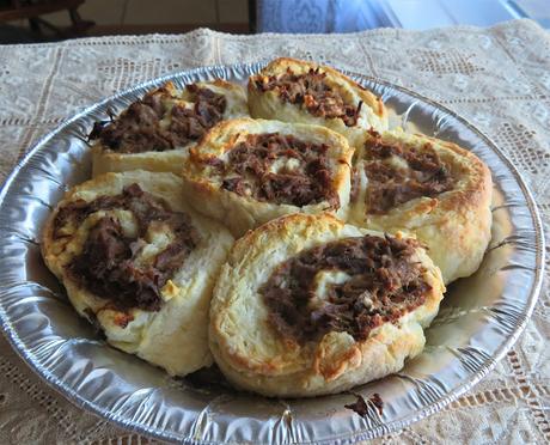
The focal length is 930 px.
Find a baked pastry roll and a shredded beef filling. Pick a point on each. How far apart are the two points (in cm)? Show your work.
Baked pastry roll: at (319, 305), depth: about 34.8 cm
Shredded beef filling: at (347, 299), depth: about 35.1 cm
Difference across the image: about 1.1 cm
Depth difference = 35.1 - 34.8 = 0.3 cm
Total distance = sqrt(difference across the image^2 + depth difference^2) = sqrt(1.1^2 + 0.3^2) = 1.1 cm
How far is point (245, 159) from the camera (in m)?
0.402
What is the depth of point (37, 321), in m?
0.368
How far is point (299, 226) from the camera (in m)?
0.373
